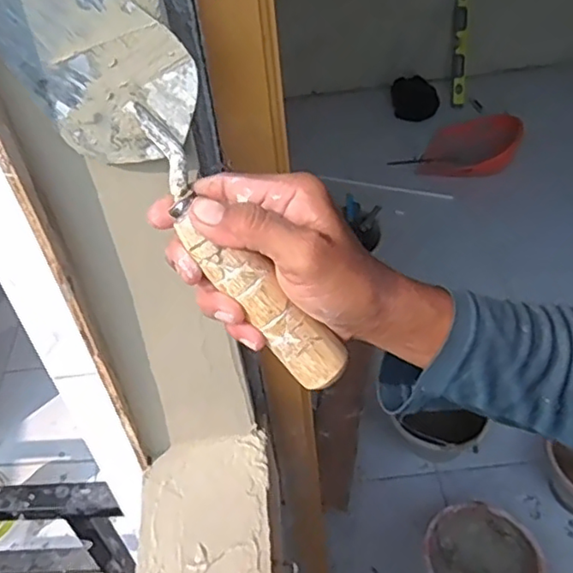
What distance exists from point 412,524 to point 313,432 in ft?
1.038

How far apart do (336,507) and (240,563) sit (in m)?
1.073

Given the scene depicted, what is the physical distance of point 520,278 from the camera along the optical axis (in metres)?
2.255

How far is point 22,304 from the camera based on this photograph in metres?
0.547

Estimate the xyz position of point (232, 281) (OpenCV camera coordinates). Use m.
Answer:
(-0.030, -0.003, 0.332)

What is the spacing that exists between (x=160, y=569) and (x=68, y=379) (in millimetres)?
217

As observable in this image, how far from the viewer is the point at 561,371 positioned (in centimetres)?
39.5

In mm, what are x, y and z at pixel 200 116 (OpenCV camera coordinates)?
(-60, -119, 417)

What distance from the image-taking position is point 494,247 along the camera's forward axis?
225.5cm

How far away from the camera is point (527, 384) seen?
0.395m

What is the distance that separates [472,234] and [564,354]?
6.421 feet

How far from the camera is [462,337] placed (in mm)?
376

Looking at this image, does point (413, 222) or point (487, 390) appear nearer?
point (487, 390)

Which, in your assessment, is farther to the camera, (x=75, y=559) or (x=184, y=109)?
(x=75, y=559)

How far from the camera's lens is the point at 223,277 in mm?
332

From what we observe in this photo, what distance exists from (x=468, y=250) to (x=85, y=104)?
2.088 meters

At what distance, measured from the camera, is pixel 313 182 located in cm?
33.3

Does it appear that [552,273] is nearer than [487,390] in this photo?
No

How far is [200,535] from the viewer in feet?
1.772

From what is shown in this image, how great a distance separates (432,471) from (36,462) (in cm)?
117.4

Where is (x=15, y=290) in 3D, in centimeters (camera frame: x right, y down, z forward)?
(-24.0, 0.4, 53.3)

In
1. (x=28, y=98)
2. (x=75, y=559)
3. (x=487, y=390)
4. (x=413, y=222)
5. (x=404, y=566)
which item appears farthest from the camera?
(x=413, y=222)

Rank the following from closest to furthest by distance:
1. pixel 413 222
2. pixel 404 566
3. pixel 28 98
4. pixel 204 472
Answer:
pixel 28 98 < pixel 204 472 < pixel 404 566 < pixel 413 222
